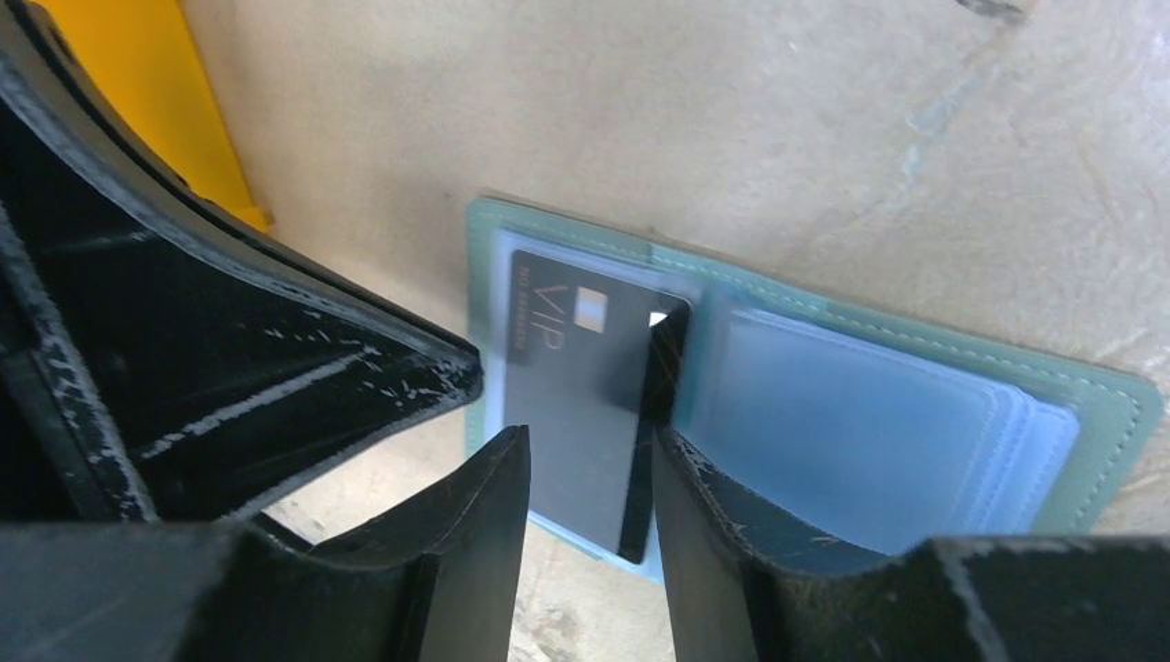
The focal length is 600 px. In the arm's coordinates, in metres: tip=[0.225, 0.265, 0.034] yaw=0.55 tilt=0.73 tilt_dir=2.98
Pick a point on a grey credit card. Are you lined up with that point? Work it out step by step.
Grey credit card: pixel (595, 324)
Spot straight below the gripper: (632, 412)
Gap right in the picture ≈ -0.011 m
Gap up in the picture ≈ 0.023 m
Picture right, in the arm's axes = (cos(yaw), sin(yaw)) = (cos(0.55), sin(0.55)) = (0.853, 0.523)
Picture up, in the arm's axes = (-sin(yaw), cos(yaw)) = (-0.523, 0.853)
Move = gap right × picture right + gap up × picture up = -0.011 × (0.853, 0.523) + 0.023 × (-0.523, 0.853) = (-0.021, 0.014) m
Target = tip + move = (0.225, 0.265) + (-0.021, 0.014) = (0.204, 0.279) m
Length of the move = √((-0.021)² + 0.014²) = 0.025 m
Lined up (within 0.02 m)? 0.025 ≥ 0.02, so no
